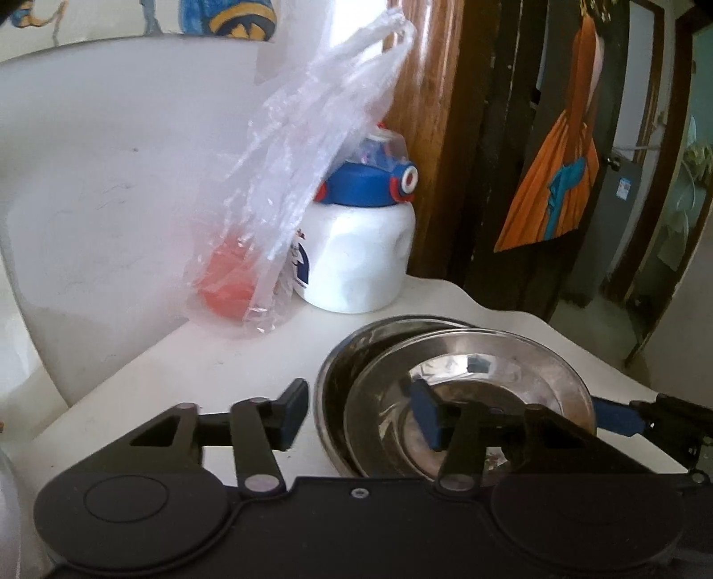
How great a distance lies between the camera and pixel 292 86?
16.7cm

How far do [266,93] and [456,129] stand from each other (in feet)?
0.68

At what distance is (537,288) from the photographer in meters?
0.98

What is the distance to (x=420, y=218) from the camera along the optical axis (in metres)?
0.35

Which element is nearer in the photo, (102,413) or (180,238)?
(102,413)

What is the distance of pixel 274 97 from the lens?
0.17 meters

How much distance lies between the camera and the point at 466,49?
0.26m

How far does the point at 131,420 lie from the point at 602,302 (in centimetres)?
229.9

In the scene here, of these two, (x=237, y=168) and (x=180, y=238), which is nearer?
(x=237, y=168)

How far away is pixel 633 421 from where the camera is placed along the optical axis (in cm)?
13.9

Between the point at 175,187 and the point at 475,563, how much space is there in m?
0.27

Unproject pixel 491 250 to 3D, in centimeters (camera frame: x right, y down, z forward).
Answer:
(27.1, -11.7, 63.9)

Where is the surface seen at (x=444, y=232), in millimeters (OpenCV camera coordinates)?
(122, -106, 455)

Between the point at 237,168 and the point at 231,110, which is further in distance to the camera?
the point at 231,110

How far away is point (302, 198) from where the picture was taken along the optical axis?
194mm

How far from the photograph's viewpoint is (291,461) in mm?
183

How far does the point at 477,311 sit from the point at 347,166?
0.625 ft

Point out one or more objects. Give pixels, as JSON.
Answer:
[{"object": "bottom plate", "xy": [352, 352]}]
